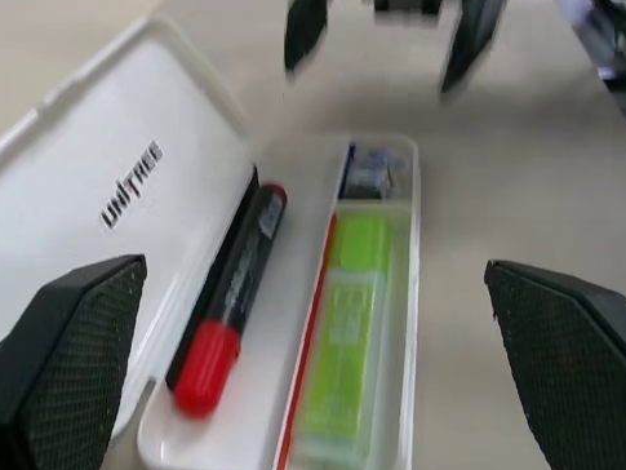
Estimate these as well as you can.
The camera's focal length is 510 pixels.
Question: Quick one: depth of the marker at (231, 301), in inches?
Answer: ~8.4 inches

Question: If I'm looking through this camera, how far away is the surface at (591, 462), in inches?
Answer: ~2.7 inches

Question: hey which is further back, the surface at (156, 200) or the surface at (591, 376)
Answer: the surface at (156, 200)

Question: Roughly how far is the marker at (231, 301) from the surface at (285, 247) in the actual scene, in inches?
Answer: ~2.0 inches

